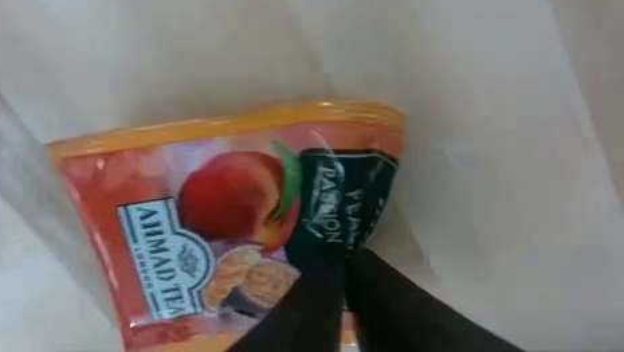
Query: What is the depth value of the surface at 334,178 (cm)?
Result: Approx. 9.2 centimetres.
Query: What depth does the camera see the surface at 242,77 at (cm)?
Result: Approx. 9.0 centimetres.
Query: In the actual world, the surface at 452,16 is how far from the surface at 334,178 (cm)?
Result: Approx. 3.9 centimetres.
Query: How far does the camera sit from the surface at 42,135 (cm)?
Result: Approx. 9.7 centimetres.
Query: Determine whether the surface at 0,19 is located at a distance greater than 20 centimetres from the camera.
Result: No.
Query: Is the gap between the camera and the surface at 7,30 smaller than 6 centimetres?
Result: No.
